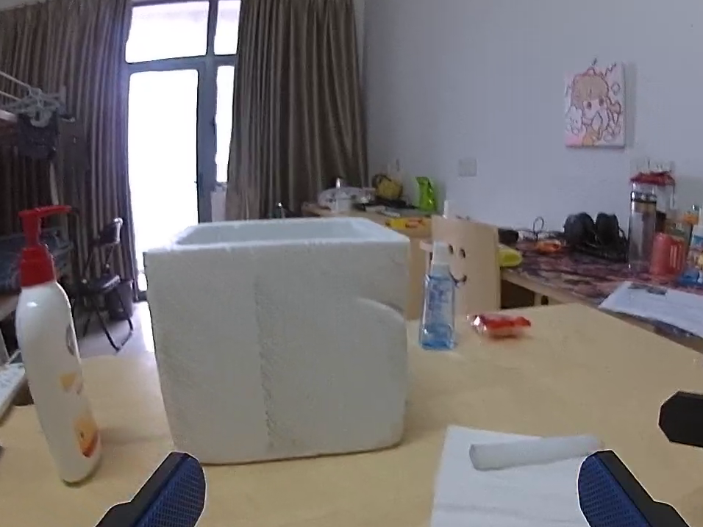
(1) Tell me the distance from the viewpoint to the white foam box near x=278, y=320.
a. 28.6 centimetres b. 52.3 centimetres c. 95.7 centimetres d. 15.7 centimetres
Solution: a. 28.6 centimetres
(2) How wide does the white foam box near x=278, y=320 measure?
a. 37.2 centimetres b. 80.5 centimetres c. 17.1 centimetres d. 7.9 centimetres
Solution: c. 17.1 centimetres
